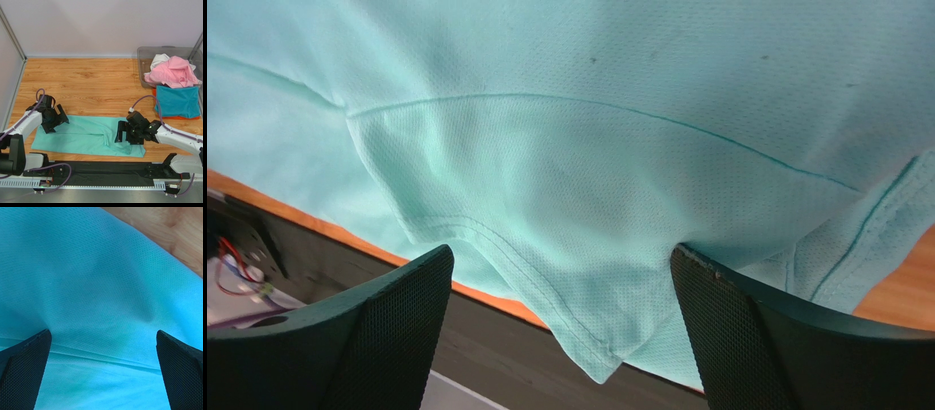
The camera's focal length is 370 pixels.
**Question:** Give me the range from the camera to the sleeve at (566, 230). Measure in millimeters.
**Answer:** 160

